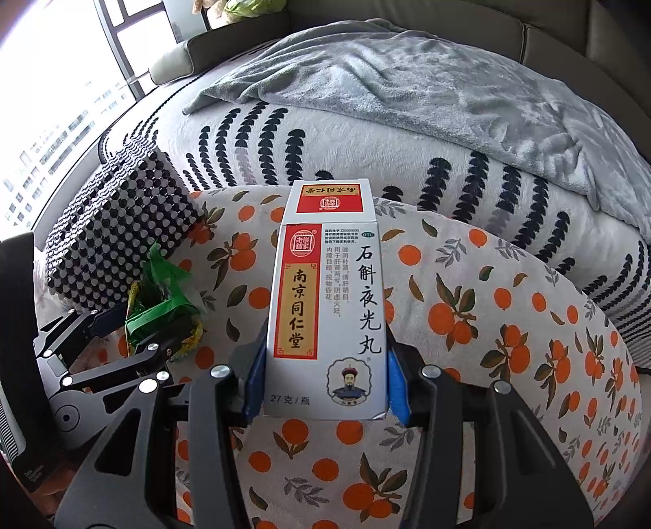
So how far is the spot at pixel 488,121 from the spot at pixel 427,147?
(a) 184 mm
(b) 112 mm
b
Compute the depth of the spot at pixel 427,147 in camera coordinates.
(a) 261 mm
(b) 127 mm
a
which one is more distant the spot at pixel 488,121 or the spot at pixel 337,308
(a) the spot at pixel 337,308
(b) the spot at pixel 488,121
b
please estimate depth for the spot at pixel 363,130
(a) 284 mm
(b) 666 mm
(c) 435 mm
a
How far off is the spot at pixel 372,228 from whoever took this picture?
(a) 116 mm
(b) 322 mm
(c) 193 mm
a
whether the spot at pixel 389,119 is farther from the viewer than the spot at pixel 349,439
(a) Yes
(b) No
a
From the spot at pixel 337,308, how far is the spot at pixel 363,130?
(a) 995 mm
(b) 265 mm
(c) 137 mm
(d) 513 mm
b
